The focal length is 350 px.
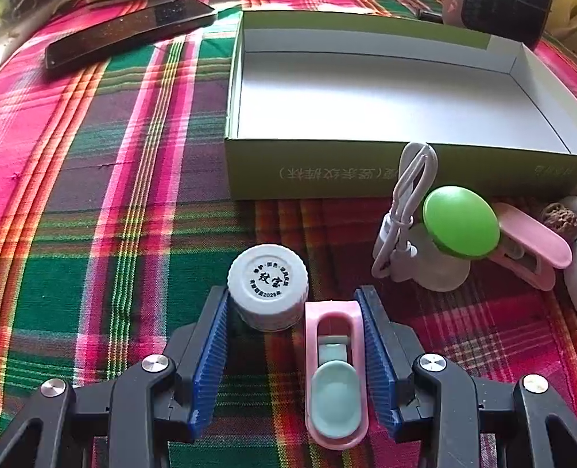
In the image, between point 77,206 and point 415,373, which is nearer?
point 415,373

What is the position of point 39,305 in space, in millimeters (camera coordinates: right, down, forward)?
(-108, 34, 124)

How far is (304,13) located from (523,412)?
251 mm

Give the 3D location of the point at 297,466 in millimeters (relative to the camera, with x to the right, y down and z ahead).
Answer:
(3, 78, 100)

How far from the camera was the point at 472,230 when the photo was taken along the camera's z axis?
4.69 inches

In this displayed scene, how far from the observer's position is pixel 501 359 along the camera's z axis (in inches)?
4.73

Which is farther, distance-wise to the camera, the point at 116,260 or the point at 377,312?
the point at 116,260

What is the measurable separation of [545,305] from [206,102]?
21.8 centimetres

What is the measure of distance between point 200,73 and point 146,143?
0.244 ft

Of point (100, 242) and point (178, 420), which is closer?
point (178, 420)

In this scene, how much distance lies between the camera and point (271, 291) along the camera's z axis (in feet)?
0.370

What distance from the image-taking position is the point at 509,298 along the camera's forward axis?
0.136 meters

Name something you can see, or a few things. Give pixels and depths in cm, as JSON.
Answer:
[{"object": "shallow green box", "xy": [344, 166], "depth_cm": 14.2}, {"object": "white-capped bottle", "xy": [269, 286], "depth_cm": 11.3}, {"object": "pink clip", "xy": [336, 375], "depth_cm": 9.3}, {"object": "green-topped mushroom toy", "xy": [461, 221], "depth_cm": 12.1}, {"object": "dark phone", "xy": [131, 31], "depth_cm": 24.5}]

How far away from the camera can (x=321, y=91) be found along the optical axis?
209 millimetres

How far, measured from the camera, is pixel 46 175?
0.165m

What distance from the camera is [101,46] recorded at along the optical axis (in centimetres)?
22.9

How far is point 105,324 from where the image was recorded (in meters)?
0.124

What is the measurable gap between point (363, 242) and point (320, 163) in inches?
1.53
